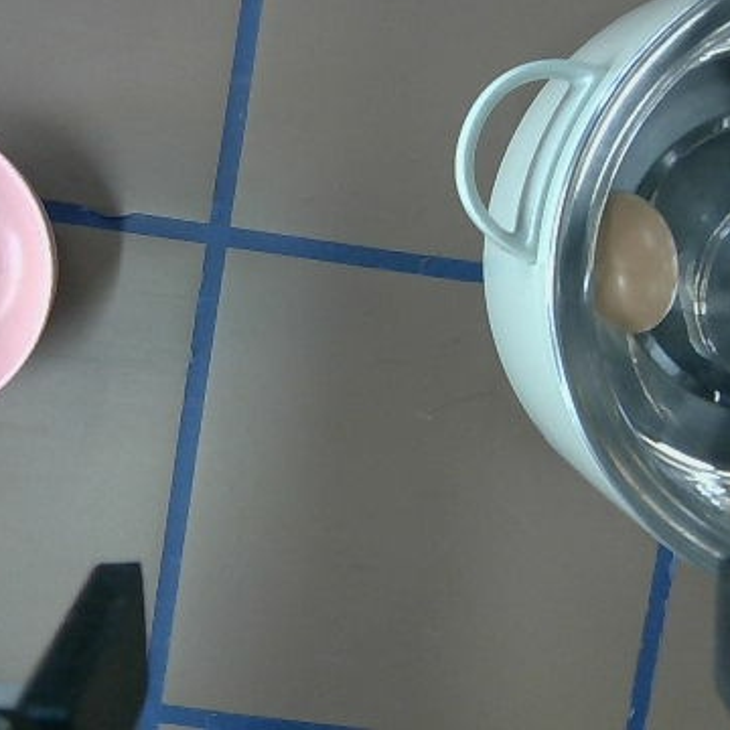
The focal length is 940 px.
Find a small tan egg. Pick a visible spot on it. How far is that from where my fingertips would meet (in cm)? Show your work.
Where the fingertips would meet: at (424, 583), depth ≈ 16.0 cm
Small tan egg: at (637, 268), depth ≈ 37.9 cm
Ahead = object depth − fingertip depth = 37.9 − 16.0 = 21.9 cm
Right of the fingertips ≈ 10.2 cm
Down from the fingertips ≈ -4.7 cm
Total distance = √(ahead² + right² + down²) = √(21.9² + 10.2² + (-4.7)²) = 24.6 cm
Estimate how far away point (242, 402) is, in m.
0.453
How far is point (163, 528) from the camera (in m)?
0.455
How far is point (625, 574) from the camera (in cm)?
46.1
